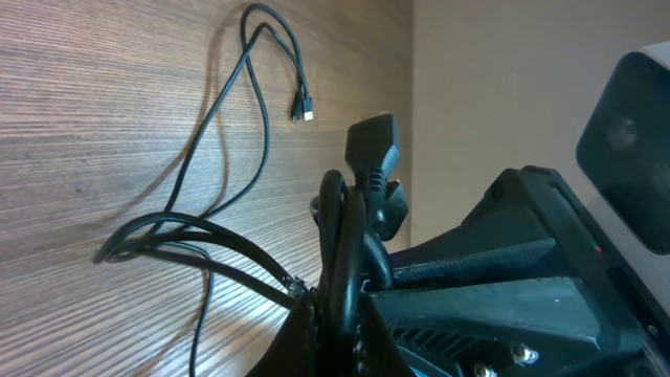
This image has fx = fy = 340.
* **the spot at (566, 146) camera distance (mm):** 762
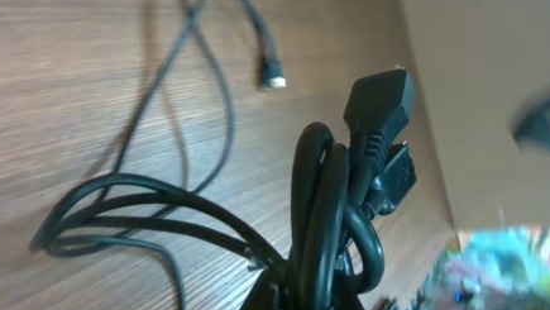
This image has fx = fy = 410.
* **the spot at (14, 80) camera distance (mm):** 288
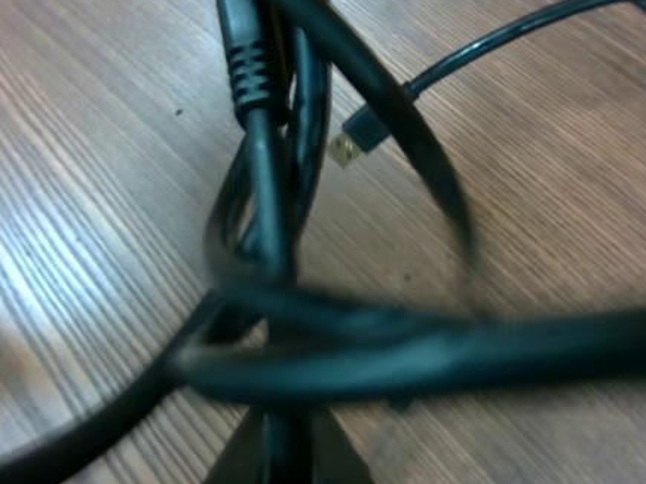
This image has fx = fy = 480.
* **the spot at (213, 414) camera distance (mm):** 263
